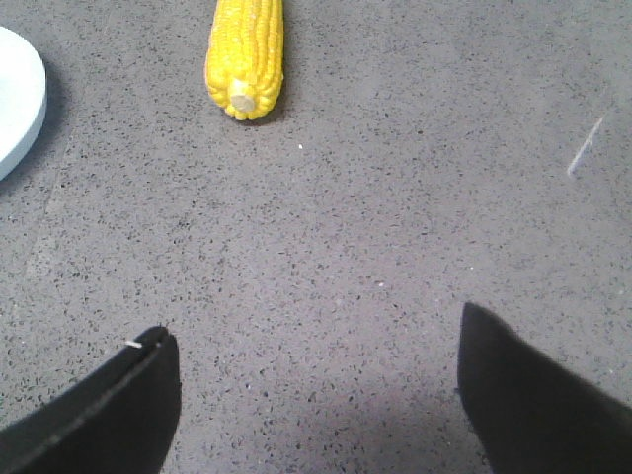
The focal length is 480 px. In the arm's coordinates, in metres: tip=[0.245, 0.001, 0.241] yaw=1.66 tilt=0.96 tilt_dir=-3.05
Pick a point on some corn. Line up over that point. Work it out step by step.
Corn: pixel (244, 56)
Going straight down, the gripper lands at: (329, 458)
Gap right in the picture ≈ -0.045 m
Gap up in the picture ≈ 0.222 m
Picture right, in the arm's axes = (cos(yaw), sin(yaw)) = (cos(1.66), sin(1.66)) = (-0.089, 0.996)
Picture up, in the arm's axes = (-sin(yaw), cos(yaw)) = (-0.996, -0.089)
Move = gap right · picture right + gap up · picture up = -0.045 · (-0.089, 0.996) + 0.222 · (-0.996, -0.089) = (-0.217, -0.065) m
New position = tip + move = (0.245, 0.001) + (-0.217, -0.065) = (0.028, -0.064) m
Distance to move = √((-0.217)² + (-0.065)²) = 0.227 m
Already lined up (within 0.02 m)? 0.227 ≥ 0.02, so no
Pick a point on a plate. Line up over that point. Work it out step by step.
Plate: pixel (23, 74)
Going straight down, the gripper lands at: (329, 458)
Gap right in the picture ≈ -0.205 m
Gap up in the picture ≈ 0.243 m
Picture right, in the arm's axes = (cos(yaw), sin(yaw)) = (cos(1.66), sin(1.66)) = (-0.089, 0.996)
Picture up, in the arm's axes = (-sin(yaw), cos(yaw)) = (-0.996, -0.089)
Move = gap right · picture right + gap up · picture up = -0.205 · (-0.089, 0.996) + 0.243 · (-0.996, -0.089) = (-0.224, -0.226) m
New position = tip + move = (0.245, 0.001) + (-0.224, -0.226) = (0.021, -0.225) m
Distance to move = √((-0.224)² + (-0.226)²) = 0.318 m
Already lined up (within 0.02 m)? 0.318 ≥ 0.02, so no
